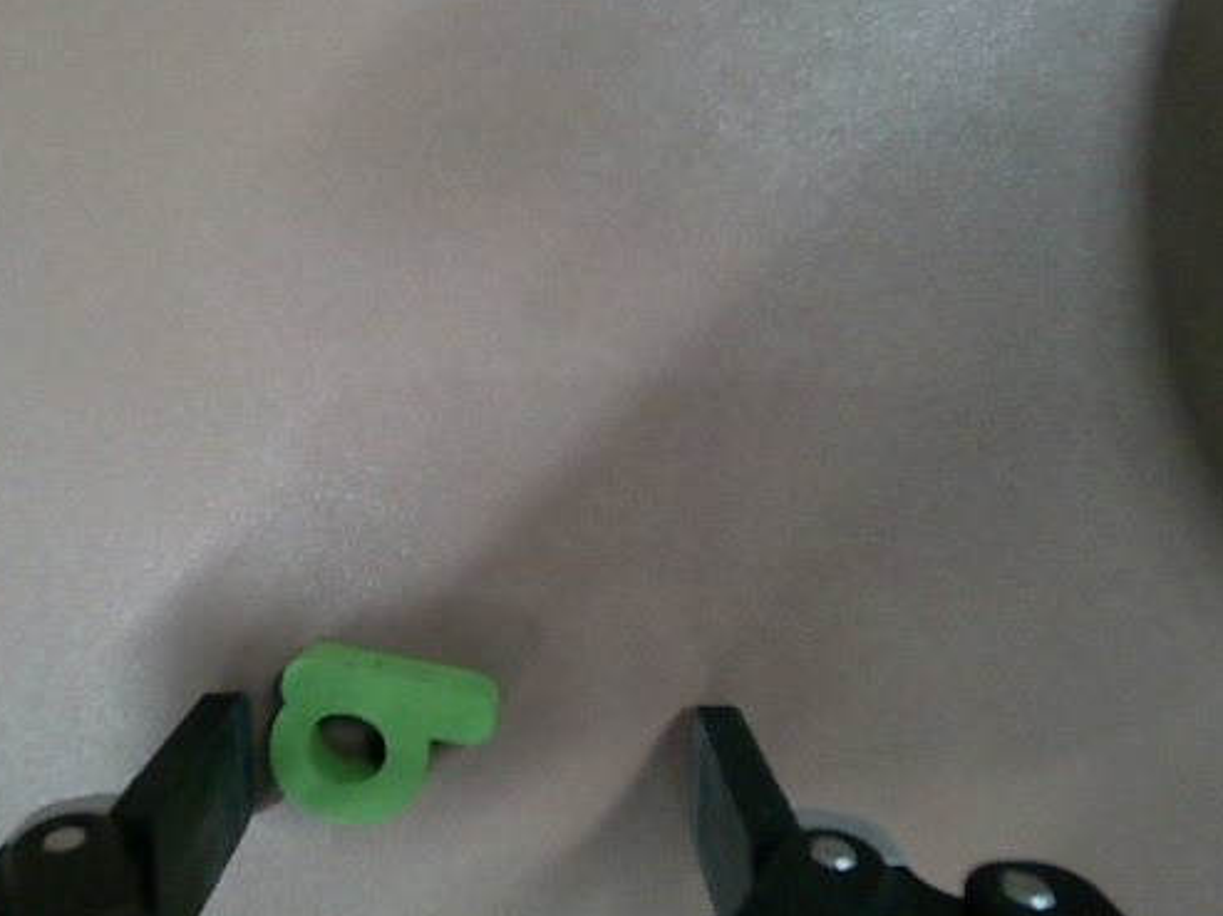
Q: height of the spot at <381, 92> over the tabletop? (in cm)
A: about 0.0 cm
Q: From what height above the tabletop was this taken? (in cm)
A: about 15.0 cm
